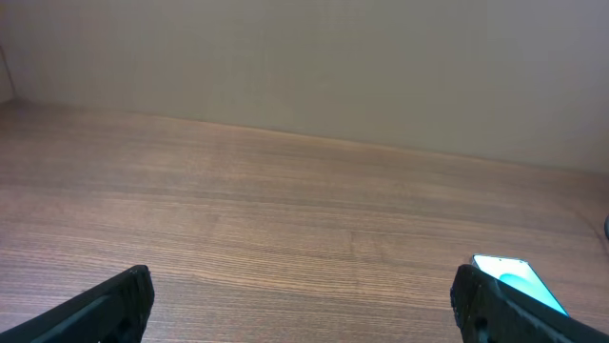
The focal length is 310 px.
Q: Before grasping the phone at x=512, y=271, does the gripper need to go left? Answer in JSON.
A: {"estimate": false}
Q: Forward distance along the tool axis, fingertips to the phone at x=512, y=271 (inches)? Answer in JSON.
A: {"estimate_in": 7.7}
